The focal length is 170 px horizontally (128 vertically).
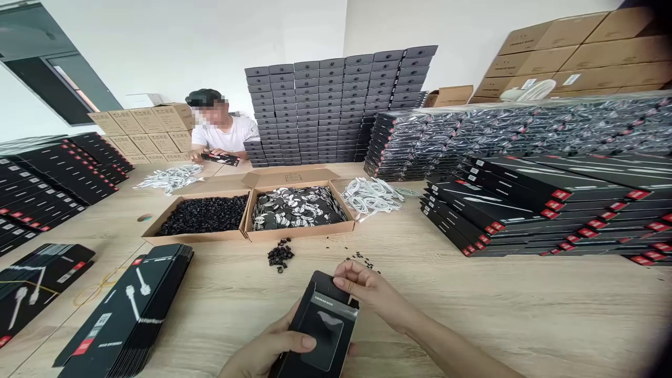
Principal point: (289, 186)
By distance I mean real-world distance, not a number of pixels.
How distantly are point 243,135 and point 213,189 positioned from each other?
0.66 m

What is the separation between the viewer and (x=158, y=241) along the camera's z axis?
48.8 centimetres

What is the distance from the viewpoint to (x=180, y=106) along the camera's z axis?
2166 mm

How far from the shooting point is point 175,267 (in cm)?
38.5

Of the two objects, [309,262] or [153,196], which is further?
[153,196]

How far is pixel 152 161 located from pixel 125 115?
1.14m

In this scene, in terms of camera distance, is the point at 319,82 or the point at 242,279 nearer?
the point at 242,279

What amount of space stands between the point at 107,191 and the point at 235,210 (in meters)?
0.83

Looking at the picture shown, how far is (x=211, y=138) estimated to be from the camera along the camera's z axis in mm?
1200

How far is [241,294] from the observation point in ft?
1.21

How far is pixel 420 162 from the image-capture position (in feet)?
2.14

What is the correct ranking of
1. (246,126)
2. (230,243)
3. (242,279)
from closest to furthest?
(242,279) → (230,243) → (246,126)

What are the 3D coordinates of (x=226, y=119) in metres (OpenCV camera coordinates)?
(-0.385, -0.538, 1.019)

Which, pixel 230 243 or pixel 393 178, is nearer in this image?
pixel 230 243

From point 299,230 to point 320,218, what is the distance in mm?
85

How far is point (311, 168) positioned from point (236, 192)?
427mm

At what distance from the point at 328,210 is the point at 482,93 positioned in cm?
301.5

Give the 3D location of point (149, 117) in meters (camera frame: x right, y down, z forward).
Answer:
(-1.771, -1.154, 2.124)

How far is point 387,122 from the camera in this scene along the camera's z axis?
0.59 meters

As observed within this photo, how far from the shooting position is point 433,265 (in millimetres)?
393

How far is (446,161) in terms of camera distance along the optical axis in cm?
64.7

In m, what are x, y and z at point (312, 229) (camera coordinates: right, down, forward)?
(0.069, 0.171, 0.497)

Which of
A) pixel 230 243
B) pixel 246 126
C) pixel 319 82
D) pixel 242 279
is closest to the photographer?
pixel 242 279
